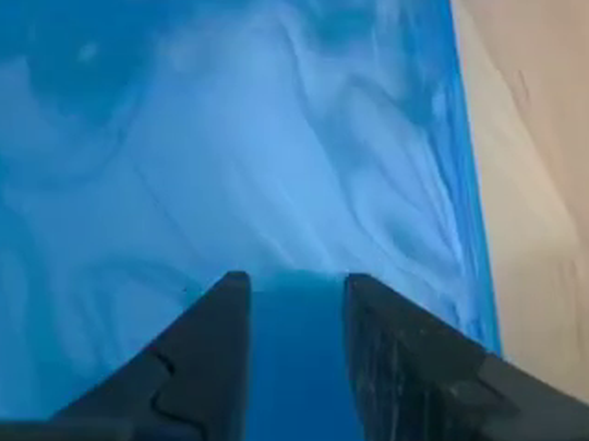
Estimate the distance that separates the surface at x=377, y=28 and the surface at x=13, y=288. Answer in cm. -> 10.7 centimetres
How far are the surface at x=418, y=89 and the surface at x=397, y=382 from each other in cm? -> 8.5 centimetres
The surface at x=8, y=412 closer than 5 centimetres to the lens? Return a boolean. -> false
